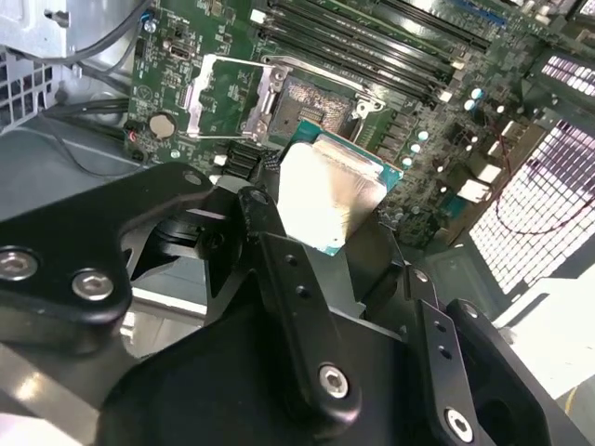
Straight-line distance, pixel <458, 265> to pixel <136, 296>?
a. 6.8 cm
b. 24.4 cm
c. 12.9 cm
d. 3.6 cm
b. 24.4 cm
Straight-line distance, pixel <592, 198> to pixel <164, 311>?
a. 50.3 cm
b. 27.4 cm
b. 27.4 cm
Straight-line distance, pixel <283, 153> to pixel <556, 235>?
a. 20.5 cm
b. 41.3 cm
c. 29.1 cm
a. 20.5 cm
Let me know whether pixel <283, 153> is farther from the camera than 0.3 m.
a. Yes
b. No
b. No
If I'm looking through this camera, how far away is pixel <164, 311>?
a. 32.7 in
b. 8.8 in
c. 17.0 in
b. 8.8 in
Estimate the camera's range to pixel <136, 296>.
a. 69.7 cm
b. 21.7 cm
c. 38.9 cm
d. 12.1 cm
b. 21.7 cm
